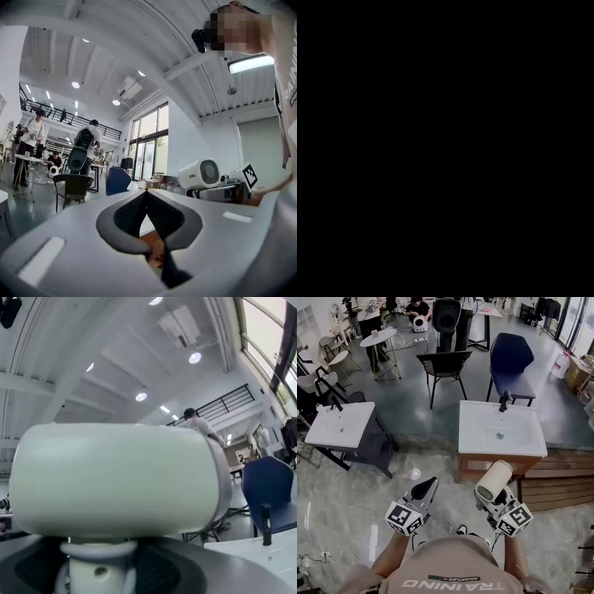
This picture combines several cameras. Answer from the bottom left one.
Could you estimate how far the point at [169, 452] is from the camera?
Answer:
8.0 centimeters
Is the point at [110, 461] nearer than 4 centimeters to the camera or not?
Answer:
no
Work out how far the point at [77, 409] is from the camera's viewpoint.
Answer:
660.2 centimeters
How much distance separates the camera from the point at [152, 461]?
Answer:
7.4 centimeters
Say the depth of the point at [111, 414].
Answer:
835.8 centimeters
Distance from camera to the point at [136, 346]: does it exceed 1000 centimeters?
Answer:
no
